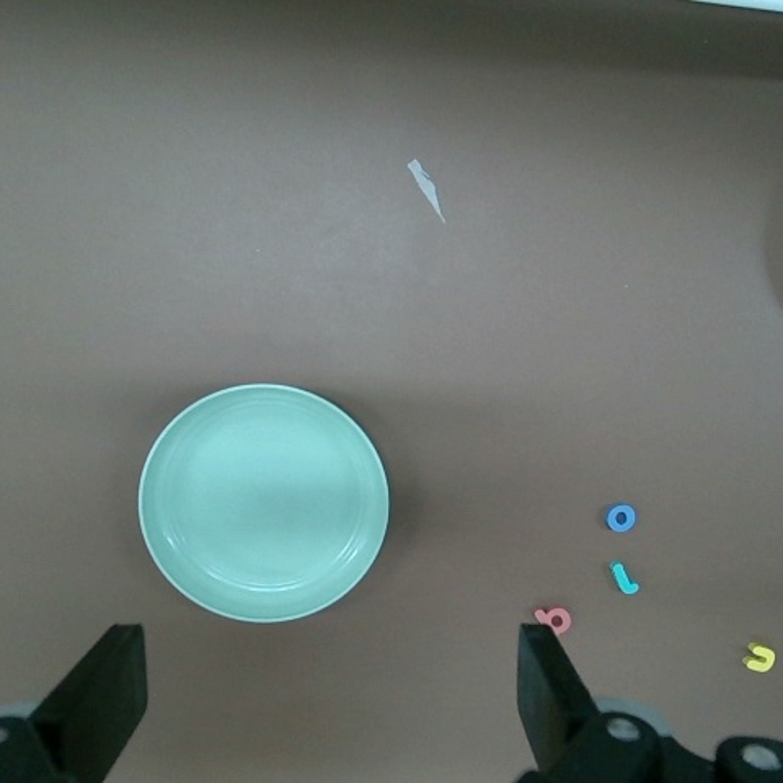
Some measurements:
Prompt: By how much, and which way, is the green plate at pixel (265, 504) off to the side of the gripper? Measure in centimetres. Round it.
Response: left: 8 centimeters

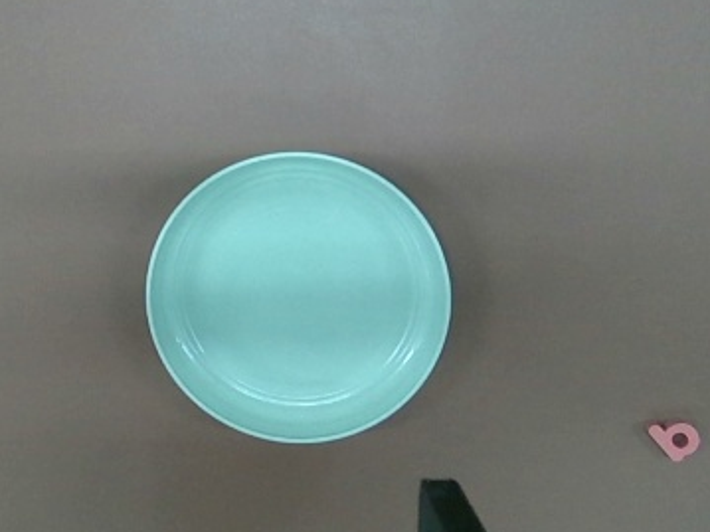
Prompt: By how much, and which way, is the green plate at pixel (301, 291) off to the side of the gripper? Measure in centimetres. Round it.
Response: right: 5 centimeters

